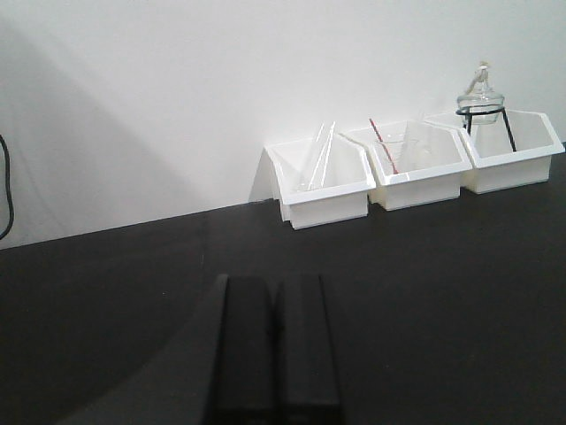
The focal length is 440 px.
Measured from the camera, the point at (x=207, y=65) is 84.5 centimeters away.
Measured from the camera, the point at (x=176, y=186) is 89.9 centimeters away.
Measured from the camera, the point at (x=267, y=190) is 92.6 centimeters away.
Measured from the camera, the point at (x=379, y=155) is 84.2 centimeters away.
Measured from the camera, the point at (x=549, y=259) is 51.2 centimeters away.
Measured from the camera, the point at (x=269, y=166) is 90.4 centimeters away.
